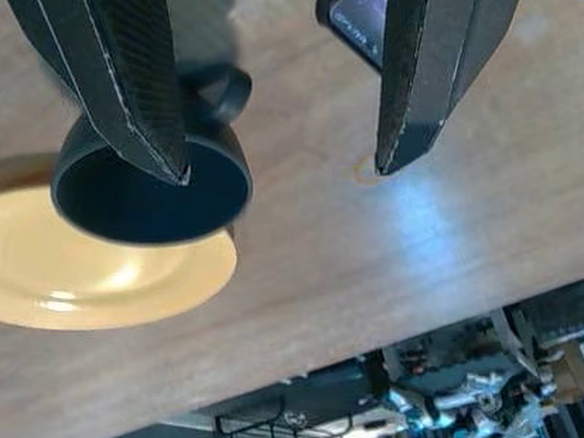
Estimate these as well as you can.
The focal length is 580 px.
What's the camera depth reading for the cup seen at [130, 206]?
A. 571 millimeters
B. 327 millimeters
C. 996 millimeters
B
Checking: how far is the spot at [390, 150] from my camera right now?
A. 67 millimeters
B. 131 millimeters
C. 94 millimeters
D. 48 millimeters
C
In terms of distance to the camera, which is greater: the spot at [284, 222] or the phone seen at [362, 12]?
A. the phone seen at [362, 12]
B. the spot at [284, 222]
B
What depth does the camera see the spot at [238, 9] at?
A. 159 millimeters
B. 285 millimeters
B
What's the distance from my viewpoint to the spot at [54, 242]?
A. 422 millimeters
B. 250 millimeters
A
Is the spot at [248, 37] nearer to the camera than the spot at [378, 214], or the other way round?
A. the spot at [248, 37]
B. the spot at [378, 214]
A
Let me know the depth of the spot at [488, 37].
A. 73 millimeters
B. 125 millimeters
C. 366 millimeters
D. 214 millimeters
A
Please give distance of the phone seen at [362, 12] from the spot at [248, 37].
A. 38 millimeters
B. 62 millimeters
B
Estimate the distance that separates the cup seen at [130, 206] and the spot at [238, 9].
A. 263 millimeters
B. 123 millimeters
B
